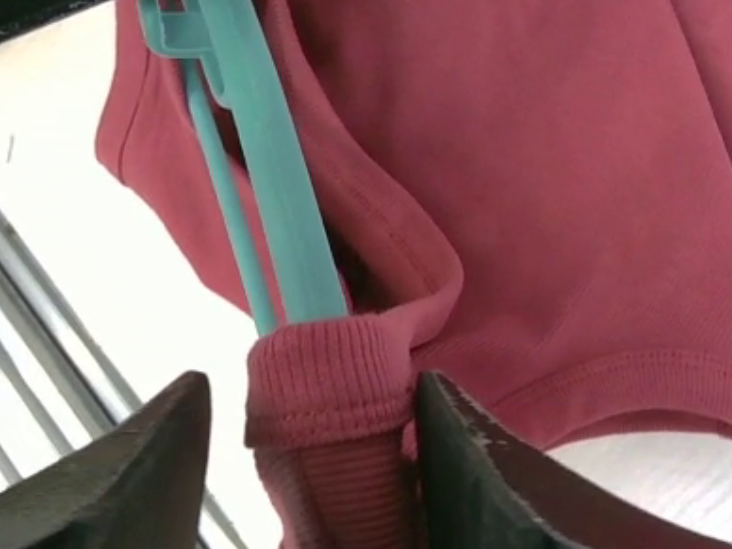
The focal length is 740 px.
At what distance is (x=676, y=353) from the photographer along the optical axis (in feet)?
0.820

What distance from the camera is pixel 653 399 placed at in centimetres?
25.0

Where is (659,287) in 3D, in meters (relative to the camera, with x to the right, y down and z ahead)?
(0.099, 0.005, 0.255)

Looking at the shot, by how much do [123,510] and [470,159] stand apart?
0.703 feet

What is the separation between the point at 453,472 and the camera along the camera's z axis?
105 millimetres

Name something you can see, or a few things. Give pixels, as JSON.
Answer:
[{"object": "hanger", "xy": [283, 189]}]

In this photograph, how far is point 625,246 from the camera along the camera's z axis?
0.260 metres

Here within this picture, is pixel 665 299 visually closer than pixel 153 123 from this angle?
Yes

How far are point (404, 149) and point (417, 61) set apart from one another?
3.3 centimetres

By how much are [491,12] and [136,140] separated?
14.1 cm

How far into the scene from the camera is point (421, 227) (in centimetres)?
16.7

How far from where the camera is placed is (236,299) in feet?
0.968

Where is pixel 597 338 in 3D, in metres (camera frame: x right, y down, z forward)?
(0.080, 0.022, 0.261)

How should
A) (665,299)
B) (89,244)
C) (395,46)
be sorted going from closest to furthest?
(665,299) → (395,46) → (89,244)

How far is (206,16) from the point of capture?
0.139m

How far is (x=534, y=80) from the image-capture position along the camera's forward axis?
26.8 cm

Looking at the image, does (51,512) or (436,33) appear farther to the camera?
(436,33)
